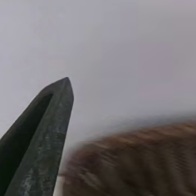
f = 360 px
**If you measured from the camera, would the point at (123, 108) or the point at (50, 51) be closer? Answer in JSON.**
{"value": "point at (50, 51)"}

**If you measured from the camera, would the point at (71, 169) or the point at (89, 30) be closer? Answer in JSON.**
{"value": "point at (89, 30)"}

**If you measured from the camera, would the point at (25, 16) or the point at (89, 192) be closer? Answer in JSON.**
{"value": "point at (25, 16)"}

